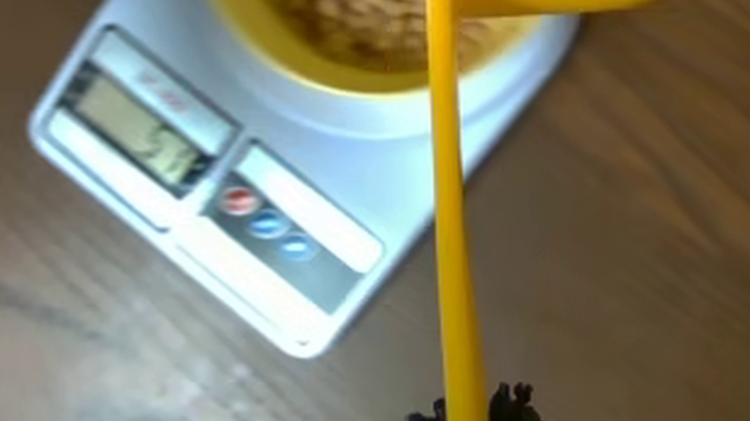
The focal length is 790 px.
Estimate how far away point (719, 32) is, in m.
0.315
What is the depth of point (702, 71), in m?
0.316
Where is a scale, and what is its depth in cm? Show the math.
Pixel: (254, 169)
Edge pixels: (90, 22), (401, 257)
Apparent span = sqrt((401 - 90)^2 + (257 - 22)^2) = 390 px
Physical span: about 15.3 cm
Depth = focal length * physical span / apparent span = 790 * 15.3 / 390 = 31.0 cm
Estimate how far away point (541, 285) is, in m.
0.323
